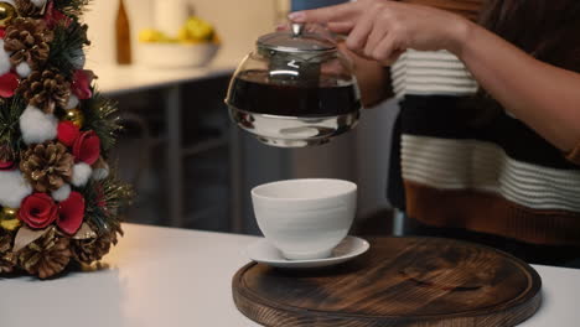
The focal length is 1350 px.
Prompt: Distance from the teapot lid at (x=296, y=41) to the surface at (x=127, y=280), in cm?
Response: Estimated: 32 cm.

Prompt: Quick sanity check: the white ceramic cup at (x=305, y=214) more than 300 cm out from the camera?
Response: nope

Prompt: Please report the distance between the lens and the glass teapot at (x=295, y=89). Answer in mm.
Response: Close to 1474 mm.

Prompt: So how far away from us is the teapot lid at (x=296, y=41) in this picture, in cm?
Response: That's 148 cm.

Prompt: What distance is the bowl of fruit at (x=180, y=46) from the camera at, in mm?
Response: It's roughly 3428 mm from the lens.

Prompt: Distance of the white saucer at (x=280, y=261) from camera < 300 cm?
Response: yep

